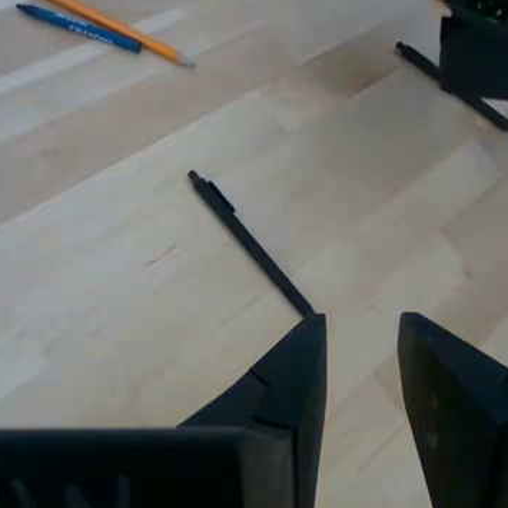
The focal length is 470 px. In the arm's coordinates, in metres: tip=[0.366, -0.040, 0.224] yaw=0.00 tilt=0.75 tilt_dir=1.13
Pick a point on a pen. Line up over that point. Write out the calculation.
Pen: at (76, 23)
Spot straight below the gripper: (210, 384)
Offset right in the image ≈ -0.119 m
Offset up in the image ≈ 0.261 m
Image right, in the arm's axes = (cos(yaw), sin(yaw)) = (cos(0.00), sin(0.00)) = (1.000, 0.000)
Image up, in the arm's axes = (-sin(yaw), cos(yaw)) = (0.000, 1.000)
Move = offset right × image right + offset up × image up = -0.119 × (1.000, 0.000) + 0.261 × (0.000, 1.000) = (-0.119, 0.261) m
Target = tip + move = (0.366, -0.040) + (-0.119, 0.261) = (0.247, 0.221) m
Length of the move = √((-0.119)² + 0.261²) = 0.287 m
Lined up to begin with (within 0.02 m)? 0.287 ≥ 0.02, so no
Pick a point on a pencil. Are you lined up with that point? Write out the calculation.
Pencil: at (105, 23)
Spot straight below the gripper: (210, 384)
Offset right in the image ≈ -0.100 m
Offset up in the image ≈ 0.266 m
Image right, in the arm's axes = (cos(yaw), sin(yaw)) = (cos(0.00), sin(0.00)) = (1.000, 0.000)
Image up, in the arm's axes = (-sin(yaw), cos(yaw)) = (0.000, 1.000)
Move = offset right × image right + offset up × image up = -0.100 × (1.000, 0.000) + 0.266 × (0.000, 1.000) = (-0.100, 0.266) m
Target = tip + move = (0.366, -0.040) + (-0.100, 0.266) = (0.266, 0.226) m
Length of the move = √((-0.100)² + 0.266²) = 0.284 m
Lined up (within 0.02 m)? 0.284 ≥ 0.02, so no
